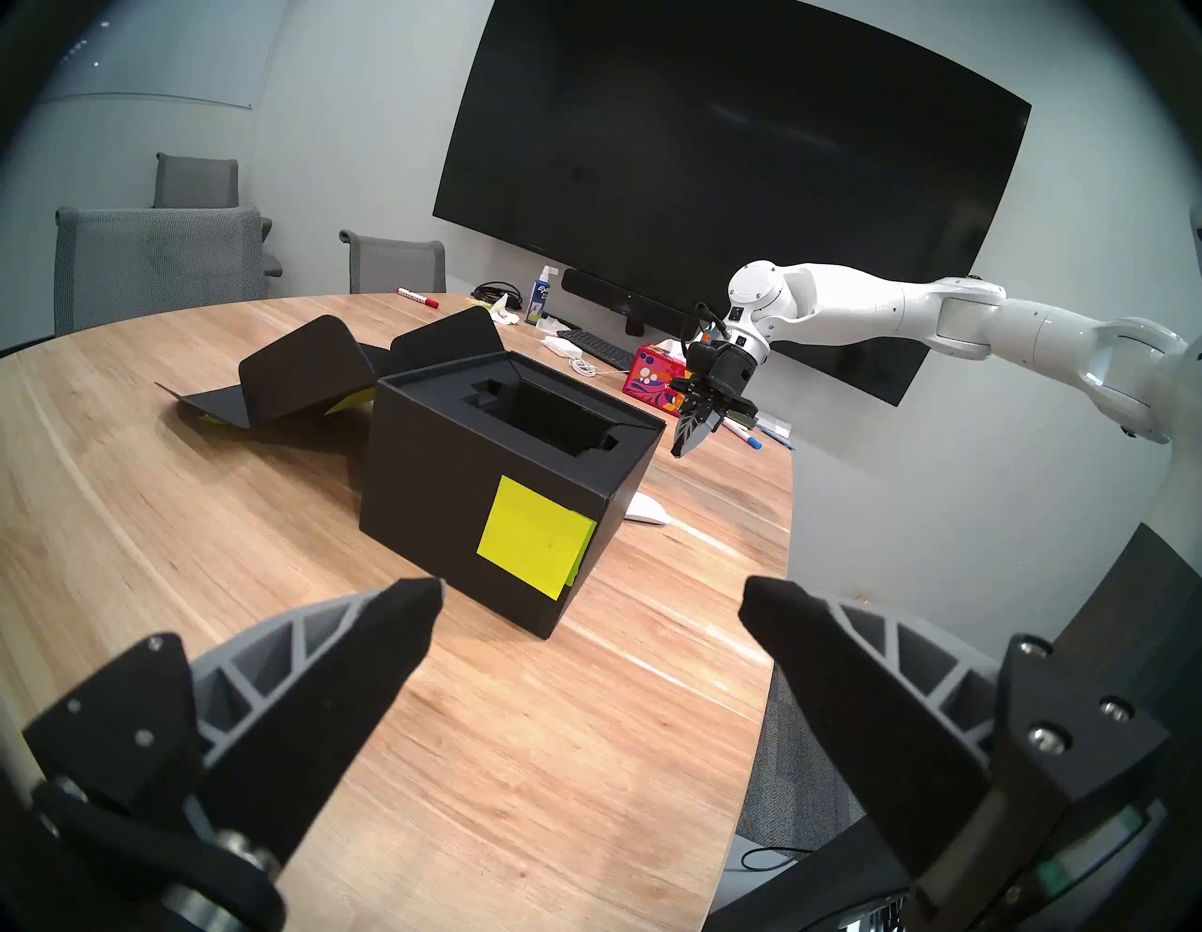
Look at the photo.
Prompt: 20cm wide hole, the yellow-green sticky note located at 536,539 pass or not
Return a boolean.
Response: True

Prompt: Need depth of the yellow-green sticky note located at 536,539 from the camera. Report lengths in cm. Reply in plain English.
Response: I'd say 34.8cm.

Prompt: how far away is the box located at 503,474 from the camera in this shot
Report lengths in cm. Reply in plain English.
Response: Approximately 33.9cm.

